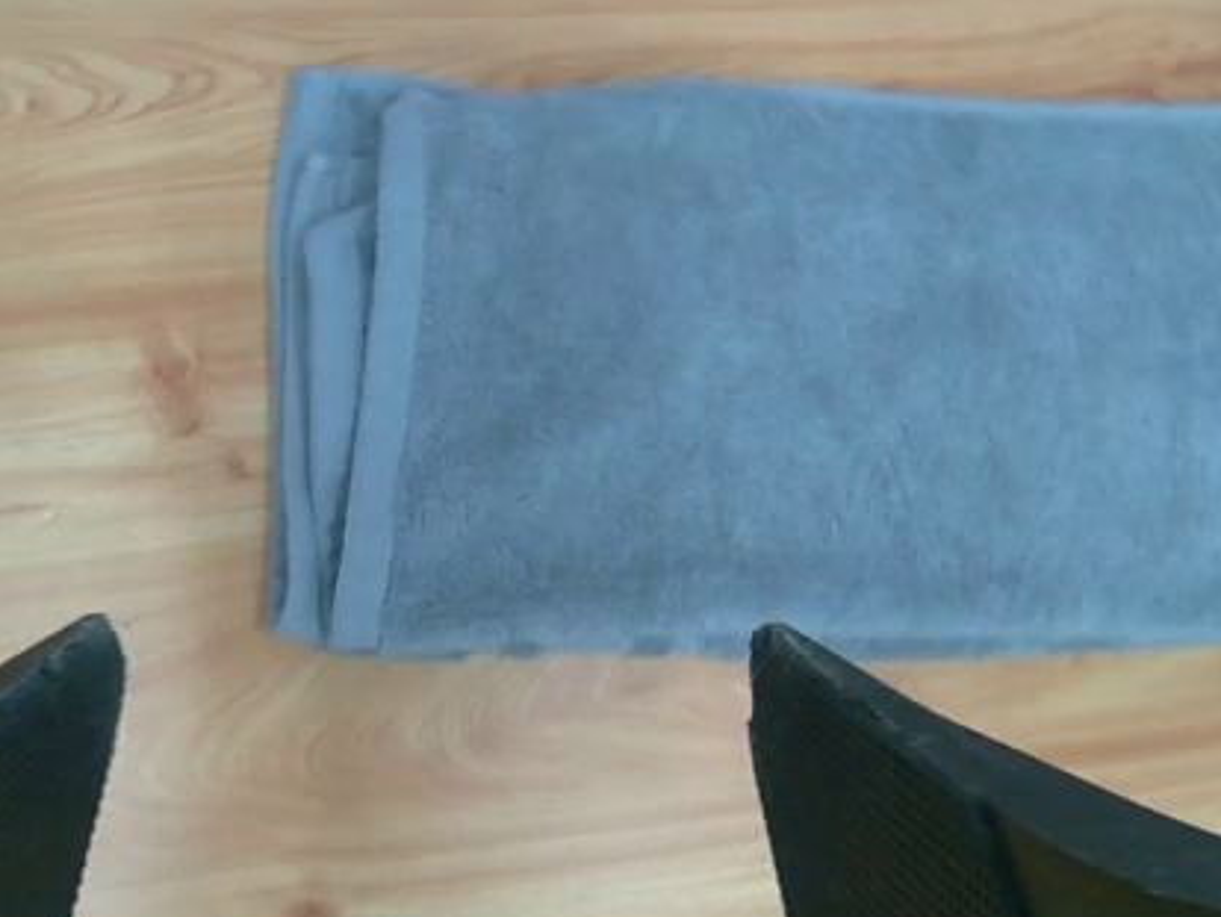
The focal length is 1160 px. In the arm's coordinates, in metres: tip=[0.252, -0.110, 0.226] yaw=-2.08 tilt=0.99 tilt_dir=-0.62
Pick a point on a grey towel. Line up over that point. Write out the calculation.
Grey towel: pixel (679, 364)
Going straight down, the gripper lands at: (328, 643)
Error right in the image ≈ 0.112 m
Error up in the image ≈ 0.089 m
Image right, in the arm's axes = (cos(yaw), sin(yaw)) = (cos(-2.08), sin(-2.08)) = (-0.487, -0.873)
Image up, in the arm's axes = (-sin(yaw), cos(yaw)) = (0.873, -0.487)
Move = error right × image right + error up × image up = 0.112 × (-0.487, -0.873) + 0.089 × (0.873, -0.487) = (0.023, -0.141) m
New position = tip + move = (0.252, -0.110) + (0.023, -0.141) = (0.275, -0.251) m
Length of the move = √(0.023² + (-0.141)²) = 0.143 m
Lined up to begin with (within 0.02 m)? 0.143 ≥ 0.02, so no
